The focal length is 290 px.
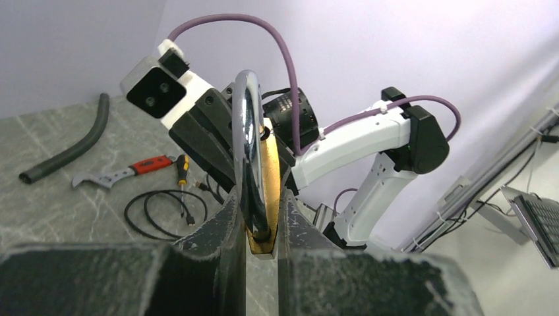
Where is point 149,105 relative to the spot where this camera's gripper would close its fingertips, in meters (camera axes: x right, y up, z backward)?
(-0.109, 0.067, -0.105)

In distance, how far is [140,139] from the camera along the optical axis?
75.1cm

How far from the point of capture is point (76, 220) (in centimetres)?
49.1

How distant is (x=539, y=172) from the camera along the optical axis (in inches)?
31.57

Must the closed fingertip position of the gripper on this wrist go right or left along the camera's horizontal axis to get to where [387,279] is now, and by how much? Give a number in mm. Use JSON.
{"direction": "right", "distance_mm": 18}

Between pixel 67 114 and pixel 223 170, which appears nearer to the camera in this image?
pixel 223 170

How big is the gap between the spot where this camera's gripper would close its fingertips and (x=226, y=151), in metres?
0.101

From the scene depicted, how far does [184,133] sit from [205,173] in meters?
0.538

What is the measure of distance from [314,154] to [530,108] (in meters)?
0.665

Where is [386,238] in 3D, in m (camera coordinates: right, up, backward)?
(0.350, -0.256, -0.920)

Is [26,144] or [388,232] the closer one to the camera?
[26,144]

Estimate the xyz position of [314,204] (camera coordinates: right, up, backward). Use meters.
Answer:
(0.115, -0.146, -0.932)

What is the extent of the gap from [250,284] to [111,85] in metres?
0.686

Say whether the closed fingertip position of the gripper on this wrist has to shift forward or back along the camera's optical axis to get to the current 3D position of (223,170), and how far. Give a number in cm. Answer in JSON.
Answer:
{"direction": "forward", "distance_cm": 8.2}

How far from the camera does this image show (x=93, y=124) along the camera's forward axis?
2.264ft

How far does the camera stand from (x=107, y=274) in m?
0.032

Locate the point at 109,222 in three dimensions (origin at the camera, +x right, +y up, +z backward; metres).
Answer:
(-0.312, -0.115, -0.518)

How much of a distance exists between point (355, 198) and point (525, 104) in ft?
1.745

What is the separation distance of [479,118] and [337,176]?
15.84 inches

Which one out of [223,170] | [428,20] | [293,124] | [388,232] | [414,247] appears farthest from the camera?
[388,232]

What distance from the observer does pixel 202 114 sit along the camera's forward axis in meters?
0.247

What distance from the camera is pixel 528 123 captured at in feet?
2.292

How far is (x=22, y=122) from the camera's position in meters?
0.611

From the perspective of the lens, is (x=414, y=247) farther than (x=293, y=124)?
Yes

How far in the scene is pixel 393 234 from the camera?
90.9cm

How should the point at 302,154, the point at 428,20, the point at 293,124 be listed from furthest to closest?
the point at 428,20
the point at 302,154
the point at 293,124

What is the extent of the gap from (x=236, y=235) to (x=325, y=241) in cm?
2.6
